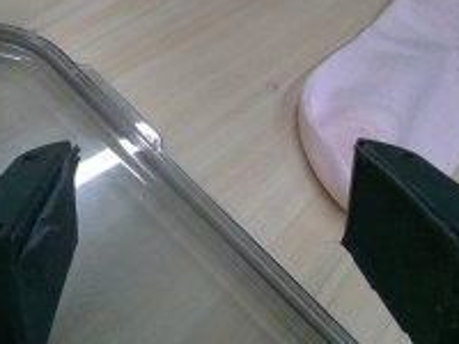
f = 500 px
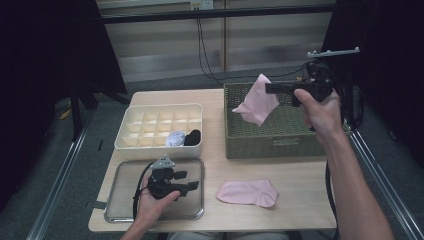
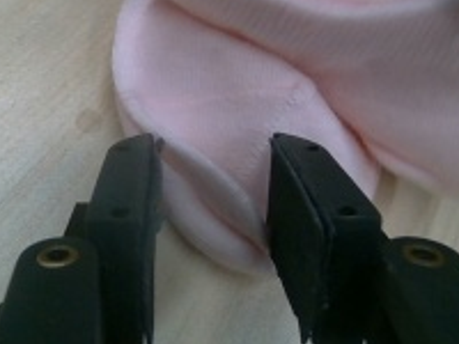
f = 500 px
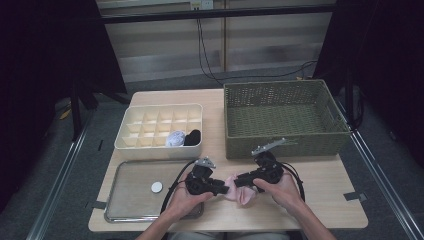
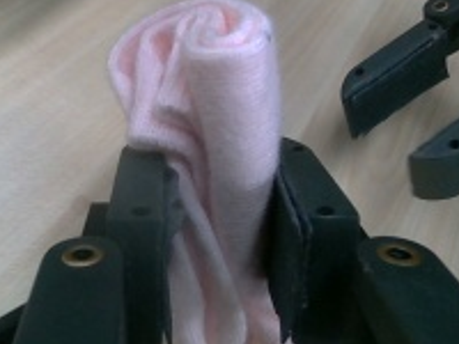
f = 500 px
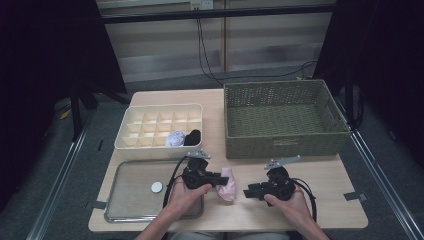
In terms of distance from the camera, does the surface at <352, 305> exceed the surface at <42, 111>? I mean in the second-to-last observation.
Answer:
No.
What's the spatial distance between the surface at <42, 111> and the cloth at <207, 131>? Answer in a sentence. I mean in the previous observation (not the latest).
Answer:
The 3D distance between the surface at <42, 111> and the cloth at <207, 131> comes to 3.1 inches.
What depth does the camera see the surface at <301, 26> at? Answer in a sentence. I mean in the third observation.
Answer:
From the lens, the surface at <301, 26> is about 4.1 inches away.
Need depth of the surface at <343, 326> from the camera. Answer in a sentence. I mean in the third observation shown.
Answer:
The surface at <343, 326> lies at roughly 3.0 inches from the camera.
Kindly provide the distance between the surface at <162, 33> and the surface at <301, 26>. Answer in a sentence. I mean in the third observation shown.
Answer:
The distance of the surface at <162, 33> from the surface at <301, 26> is about 1.3 inches.
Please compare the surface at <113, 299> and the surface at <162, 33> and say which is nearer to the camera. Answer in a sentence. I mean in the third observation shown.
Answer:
When the surface at <113, 299> and the surface at <162, 33> are compared by distance to the camera, the closer is the surface at <113, 299>.
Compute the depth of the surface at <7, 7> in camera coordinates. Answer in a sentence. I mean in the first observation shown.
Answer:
The camera is separated from the surface at <7, 7> by 7.0 inches.
